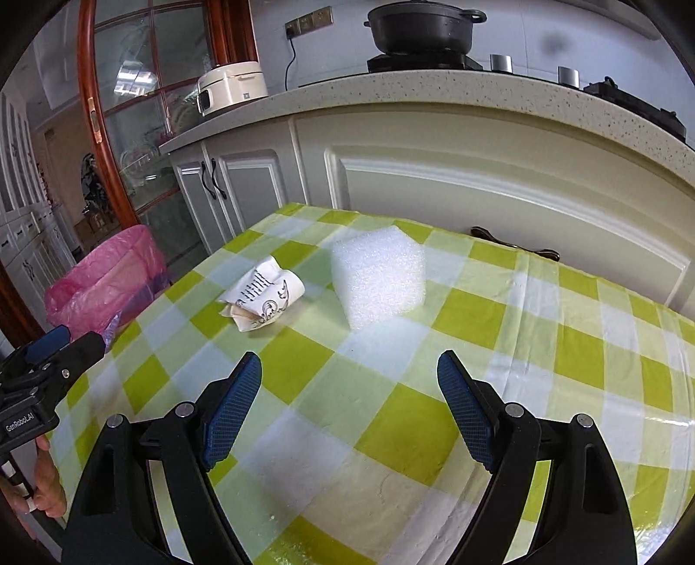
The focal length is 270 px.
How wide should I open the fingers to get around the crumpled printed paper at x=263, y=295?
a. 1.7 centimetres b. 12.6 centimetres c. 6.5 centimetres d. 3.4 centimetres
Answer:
c
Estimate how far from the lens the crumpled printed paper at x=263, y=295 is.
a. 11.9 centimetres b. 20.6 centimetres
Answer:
b
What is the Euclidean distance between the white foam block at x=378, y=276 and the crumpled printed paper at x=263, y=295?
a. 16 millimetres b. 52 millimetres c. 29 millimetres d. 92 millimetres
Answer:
d
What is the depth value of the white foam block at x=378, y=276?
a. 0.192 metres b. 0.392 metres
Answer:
a
